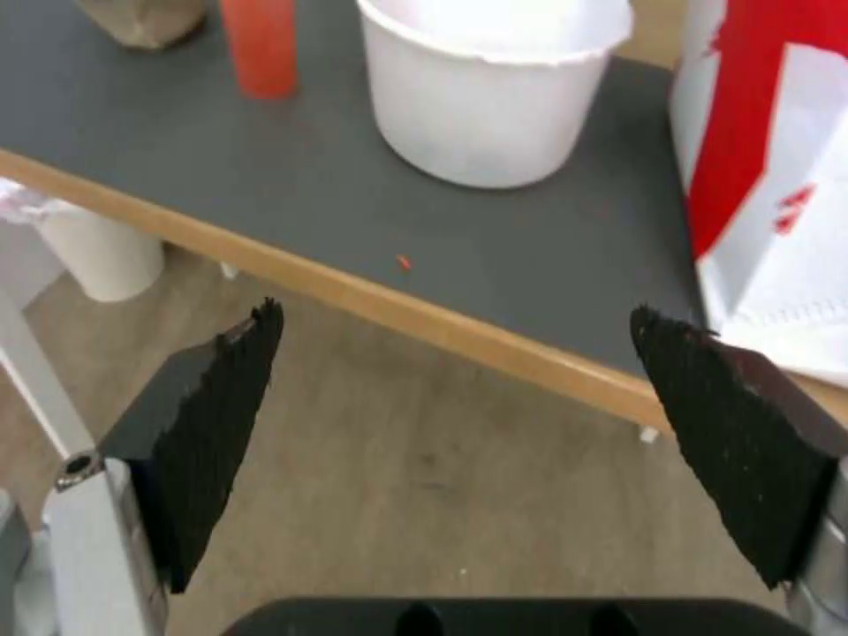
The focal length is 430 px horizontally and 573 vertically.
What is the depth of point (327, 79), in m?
0.445
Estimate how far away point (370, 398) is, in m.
1.150
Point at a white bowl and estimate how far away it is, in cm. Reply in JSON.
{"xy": [484, 85], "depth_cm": 28.8}
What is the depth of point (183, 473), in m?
0.078
